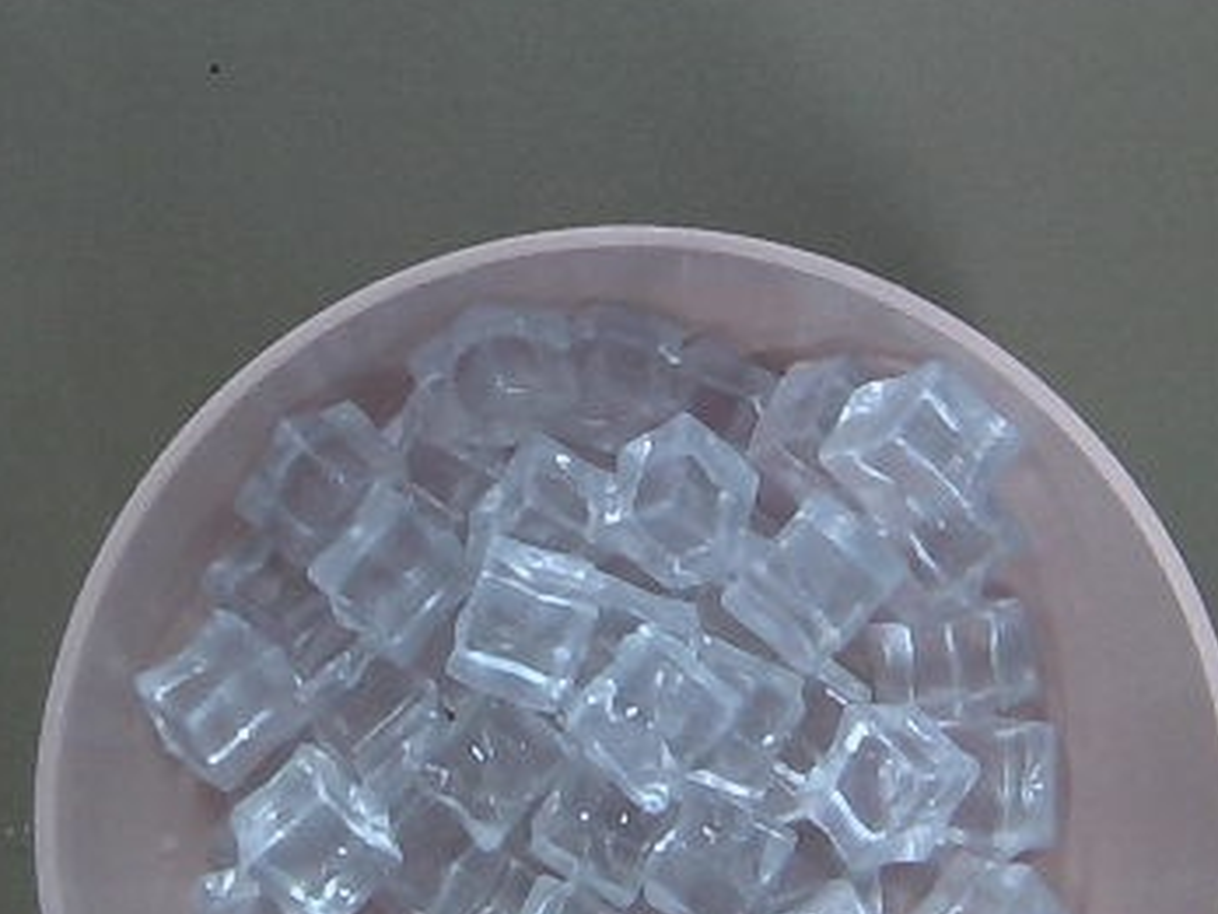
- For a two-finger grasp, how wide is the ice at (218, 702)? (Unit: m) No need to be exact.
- Probably around 0.03 metres.
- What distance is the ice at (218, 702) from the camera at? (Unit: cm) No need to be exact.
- Somewhere near 30 centimetres.
